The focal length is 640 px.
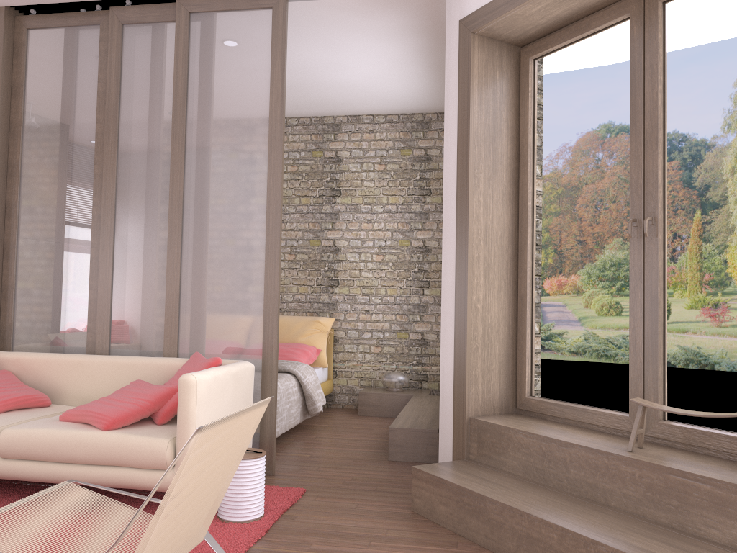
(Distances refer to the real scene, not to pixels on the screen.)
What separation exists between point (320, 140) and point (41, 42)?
10.1ft

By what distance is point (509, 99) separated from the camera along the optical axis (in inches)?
156

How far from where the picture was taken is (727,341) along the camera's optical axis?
2.81 meters

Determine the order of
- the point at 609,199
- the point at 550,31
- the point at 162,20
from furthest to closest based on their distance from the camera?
1. the point at 162,20
2. the point at 550,31
3. the point at 609,199

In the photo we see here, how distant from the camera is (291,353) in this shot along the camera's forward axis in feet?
21.1

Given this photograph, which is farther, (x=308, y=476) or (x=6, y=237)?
(x=6, y=237)

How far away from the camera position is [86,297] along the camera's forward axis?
456 cm

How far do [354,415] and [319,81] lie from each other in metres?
3.31

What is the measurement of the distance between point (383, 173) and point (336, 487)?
13.0ft

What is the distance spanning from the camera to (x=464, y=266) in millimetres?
3775

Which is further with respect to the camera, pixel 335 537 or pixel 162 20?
pixel 162 20

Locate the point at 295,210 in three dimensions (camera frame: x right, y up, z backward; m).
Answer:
(-0.82, 0.74, -7.18)

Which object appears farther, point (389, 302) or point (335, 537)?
point (389, 302)

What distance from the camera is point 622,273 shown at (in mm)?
3291

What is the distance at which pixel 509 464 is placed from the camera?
3422 millimetres

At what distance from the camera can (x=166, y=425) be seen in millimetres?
3495

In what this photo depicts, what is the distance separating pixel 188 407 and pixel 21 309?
7.32 feet

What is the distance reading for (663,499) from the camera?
263 centimetres

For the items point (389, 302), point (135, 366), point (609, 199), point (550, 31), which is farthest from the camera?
point (389, 302)

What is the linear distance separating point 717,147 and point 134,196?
360cm

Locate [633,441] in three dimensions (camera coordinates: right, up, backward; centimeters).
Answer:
(120, -74, -289)

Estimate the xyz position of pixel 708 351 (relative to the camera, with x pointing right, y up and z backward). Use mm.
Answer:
(1533, -339, -2877)

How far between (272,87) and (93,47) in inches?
57.6
